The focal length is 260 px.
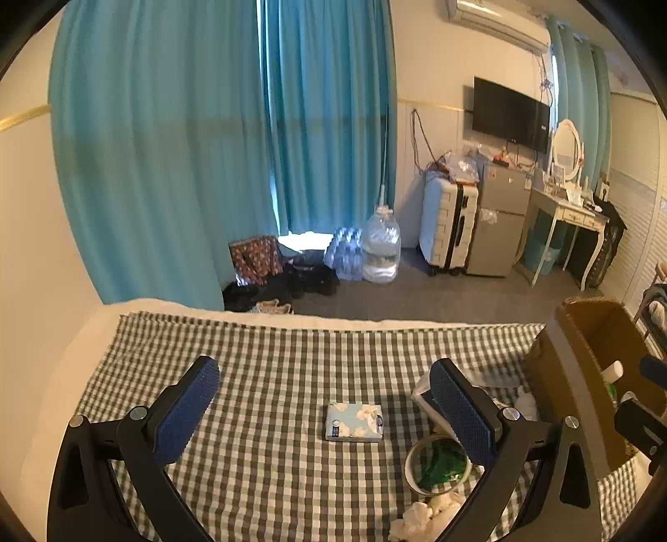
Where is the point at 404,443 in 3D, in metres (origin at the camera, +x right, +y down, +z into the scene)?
(0.095, 0.221, 0.269)

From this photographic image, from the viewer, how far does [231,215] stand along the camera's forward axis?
141.9 cm

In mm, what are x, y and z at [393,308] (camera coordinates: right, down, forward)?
(333, 208, 1387)

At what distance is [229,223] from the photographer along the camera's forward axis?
1.407 m

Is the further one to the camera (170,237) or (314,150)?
(314,150)

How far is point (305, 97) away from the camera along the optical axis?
1.551m

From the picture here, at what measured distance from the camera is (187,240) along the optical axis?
3.045ft

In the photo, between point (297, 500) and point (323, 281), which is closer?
point (297, 500)

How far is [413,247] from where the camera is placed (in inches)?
78.89

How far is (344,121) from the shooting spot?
1638 mm

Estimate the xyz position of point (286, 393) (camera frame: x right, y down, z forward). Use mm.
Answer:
(-67, 177, 339)

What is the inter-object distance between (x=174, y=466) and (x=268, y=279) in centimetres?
122.1

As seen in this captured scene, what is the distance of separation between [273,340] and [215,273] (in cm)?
91.1

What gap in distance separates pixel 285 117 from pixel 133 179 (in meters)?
1.340

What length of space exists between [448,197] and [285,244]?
1.240 m

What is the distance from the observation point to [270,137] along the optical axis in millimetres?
1661

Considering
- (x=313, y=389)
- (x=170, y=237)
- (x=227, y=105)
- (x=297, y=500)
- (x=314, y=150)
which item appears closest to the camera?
(x=297, y=500)

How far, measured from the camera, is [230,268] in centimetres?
141.9

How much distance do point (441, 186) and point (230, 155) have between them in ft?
4.058

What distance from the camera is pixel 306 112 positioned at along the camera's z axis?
63.39 inches

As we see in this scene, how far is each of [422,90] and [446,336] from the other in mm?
1756

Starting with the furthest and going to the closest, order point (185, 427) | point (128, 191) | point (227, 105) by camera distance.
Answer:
point (227, 105), point (128, 191), point (185, 427)

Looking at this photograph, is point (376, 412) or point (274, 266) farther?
point (274, 266)
